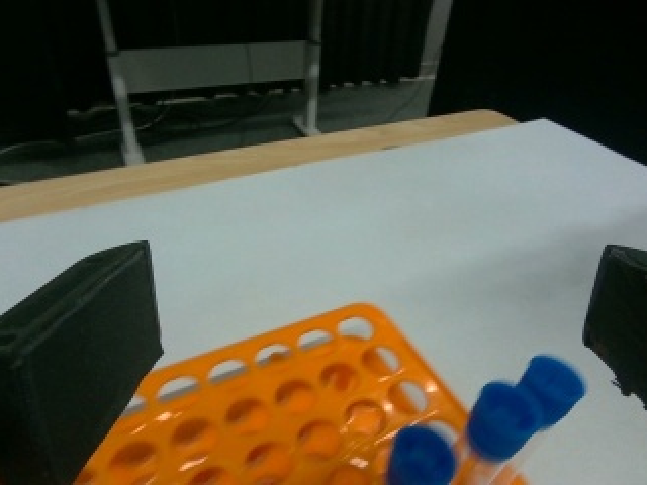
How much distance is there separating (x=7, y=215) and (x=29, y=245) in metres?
0.08

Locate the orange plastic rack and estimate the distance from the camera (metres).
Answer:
(296, 399), 0.196 metres

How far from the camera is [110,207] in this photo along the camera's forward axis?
0.38 m

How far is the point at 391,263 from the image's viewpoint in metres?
0.35

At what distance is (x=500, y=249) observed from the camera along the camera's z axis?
1.222 ft

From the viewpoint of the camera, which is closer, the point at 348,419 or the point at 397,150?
the point at 348,419

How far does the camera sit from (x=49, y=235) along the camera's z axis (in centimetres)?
34.2

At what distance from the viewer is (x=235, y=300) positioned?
0.995 feet

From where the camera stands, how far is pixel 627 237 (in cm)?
40.0

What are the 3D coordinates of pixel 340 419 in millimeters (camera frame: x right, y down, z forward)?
(7, 75, 187)

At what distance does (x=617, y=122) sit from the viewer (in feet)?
3.17

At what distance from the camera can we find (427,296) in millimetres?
320

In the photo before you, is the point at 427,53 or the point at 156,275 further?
the point at 427,53

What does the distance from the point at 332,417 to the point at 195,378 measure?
64 millimetres

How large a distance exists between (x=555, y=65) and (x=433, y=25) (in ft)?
5.47

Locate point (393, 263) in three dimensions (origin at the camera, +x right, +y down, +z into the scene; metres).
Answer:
(0.055, 0.017, 0.346)

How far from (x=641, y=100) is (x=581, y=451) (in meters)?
0.96

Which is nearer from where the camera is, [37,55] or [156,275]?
[156,275]
